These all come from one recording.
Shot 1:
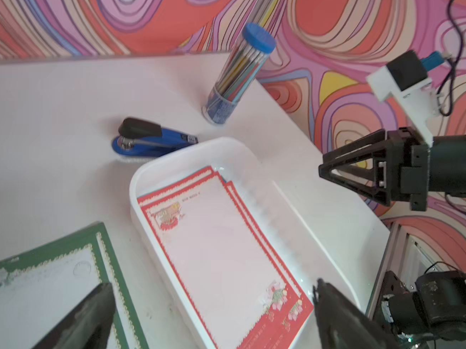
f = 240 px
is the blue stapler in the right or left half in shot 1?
Left
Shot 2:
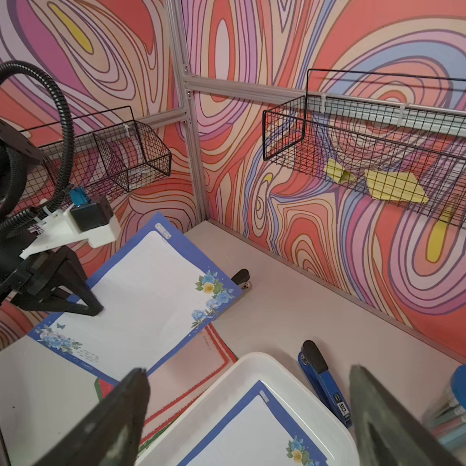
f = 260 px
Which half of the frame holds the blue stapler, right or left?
Right
